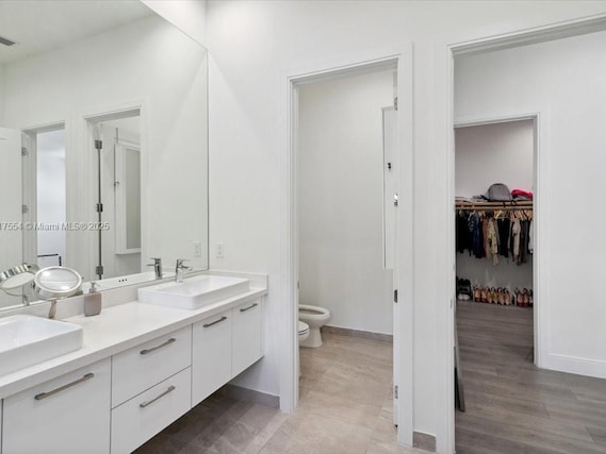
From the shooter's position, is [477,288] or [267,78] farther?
[477,288]

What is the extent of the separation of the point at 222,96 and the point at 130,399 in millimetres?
1923

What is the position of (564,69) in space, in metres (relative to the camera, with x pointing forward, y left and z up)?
(2.60, -2.22, 1.34)

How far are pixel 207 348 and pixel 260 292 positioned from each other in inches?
19.4

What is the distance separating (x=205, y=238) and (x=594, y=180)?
3136mm

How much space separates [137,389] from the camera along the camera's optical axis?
1.35m

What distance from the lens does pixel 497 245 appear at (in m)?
4.70

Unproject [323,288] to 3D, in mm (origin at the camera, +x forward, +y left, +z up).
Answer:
(3541, -232, -692)

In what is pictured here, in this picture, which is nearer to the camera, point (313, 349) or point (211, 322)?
point (211, 322)

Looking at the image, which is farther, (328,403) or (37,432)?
(328,403)

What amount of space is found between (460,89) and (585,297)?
215cm

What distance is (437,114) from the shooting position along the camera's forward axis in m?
1.66

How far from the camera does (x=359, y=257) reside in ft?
11.0

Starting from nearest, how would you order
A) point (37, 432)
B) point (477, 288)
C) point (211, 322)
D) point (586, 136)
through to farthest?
point (37, 432)
point (211, 322)
point (586, 136)
point (477, 288)

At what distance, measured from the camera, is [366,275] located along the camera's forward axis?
10.9ft

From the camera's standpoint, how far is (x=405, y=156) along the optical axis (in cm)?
173

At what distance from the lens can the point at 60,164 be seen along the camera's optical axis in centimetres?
166

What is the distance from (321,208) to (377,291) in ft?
3.57

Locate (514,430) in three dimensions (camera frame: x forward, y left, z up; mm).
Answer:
(1862, -1279, -1226)

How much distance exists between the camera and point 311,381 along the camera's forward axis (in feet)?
8.18

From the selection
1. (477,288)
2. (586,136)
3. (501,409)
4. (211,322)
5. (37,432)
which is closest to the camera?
(37,432)

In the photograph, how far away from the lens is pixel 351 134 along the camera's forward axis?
3373 millimetres

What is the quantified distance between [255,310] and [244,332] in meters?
0.16
